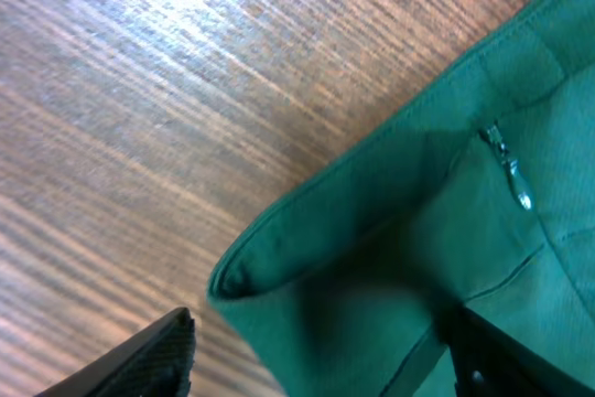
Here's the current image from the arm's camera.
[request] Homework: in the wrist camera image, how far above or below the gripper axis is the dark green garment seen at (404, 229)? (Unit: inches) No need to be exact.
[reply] up: 1
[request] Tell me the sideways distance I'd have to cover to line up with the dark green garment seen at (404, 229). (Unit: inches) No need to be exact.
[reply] right: 1
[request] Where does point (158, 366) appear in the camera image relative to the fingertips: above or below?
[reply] below
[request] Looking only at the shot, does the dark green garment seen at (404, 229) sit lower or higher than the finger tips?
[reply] higher
